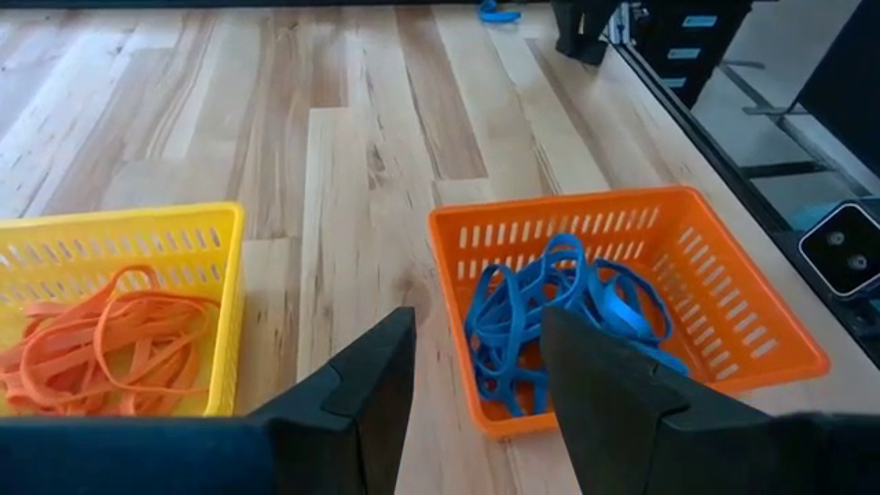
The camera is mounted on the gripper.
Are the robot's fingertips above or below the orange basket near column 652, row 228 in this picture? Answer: The robot's fingertips appear below the orange basket near column 652, row 228 in the picture.
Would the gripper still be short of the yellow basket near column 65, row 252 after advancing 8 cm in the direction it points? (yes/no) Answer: Yes.
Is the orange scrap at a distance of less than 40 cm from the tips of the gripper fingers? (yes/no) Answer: Yes.
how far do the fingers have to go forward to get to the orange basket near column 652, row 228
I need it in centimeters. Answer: Looks like 15 cm.
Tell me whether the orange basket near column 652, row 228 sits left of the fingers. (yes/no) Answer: No.
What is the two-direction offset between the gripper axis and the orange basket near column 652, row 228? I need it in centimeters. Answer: It's 11 cm to the right and 2 cm down in the gripper's frame.
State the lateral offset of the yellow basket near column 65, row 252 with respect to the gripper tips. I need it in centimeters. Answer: From here, 20 cm to the left.
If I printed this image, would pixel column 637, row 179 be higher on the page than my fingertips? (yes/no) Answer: Yes.
